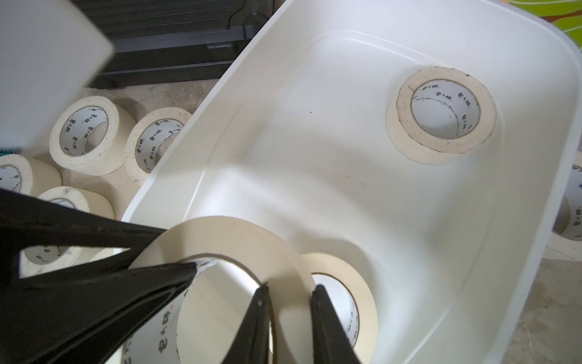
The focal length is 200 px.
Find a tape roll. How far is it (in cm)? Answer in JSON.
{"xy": [94, 118], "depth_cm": 33.9}
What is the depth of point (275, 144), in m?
0.306
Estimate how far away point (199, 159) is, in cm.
25.3
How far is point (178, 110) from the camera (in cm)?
29.9
